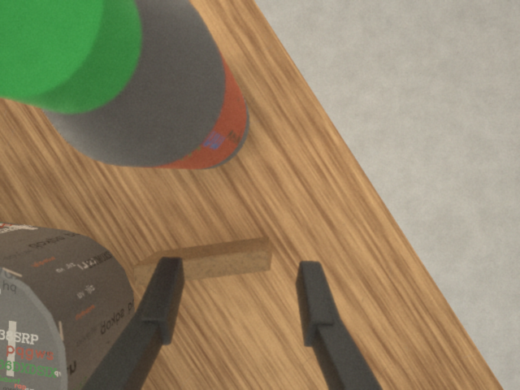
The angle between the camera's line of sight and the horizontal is 84°.
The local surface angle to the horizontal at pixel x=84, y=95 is 90°.
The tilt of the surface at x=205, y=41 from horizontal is 62°.
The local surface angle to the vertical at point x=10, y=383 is 90°.
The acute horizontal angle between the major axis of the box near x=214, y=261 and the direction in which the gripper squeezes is 11°.
